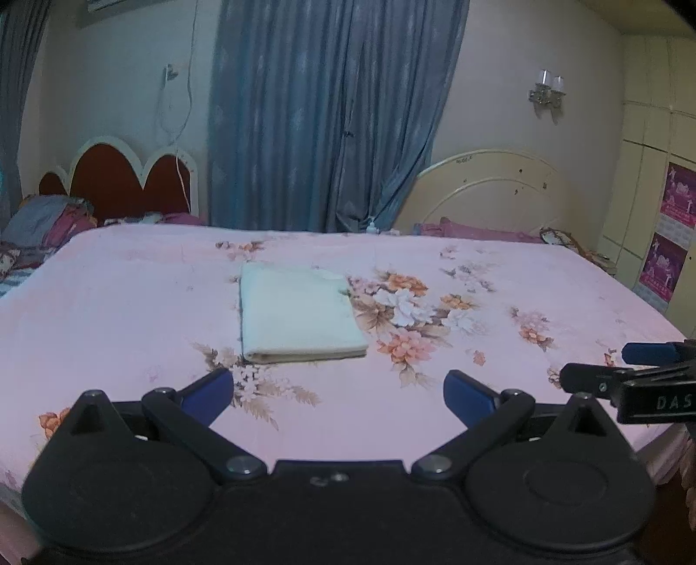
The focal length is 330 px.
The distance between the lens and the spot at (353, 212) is 2.0 m.
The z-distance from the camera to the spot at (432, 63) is 1.5 m.
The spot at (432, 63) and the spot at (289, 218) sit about 1.3 m from each other.
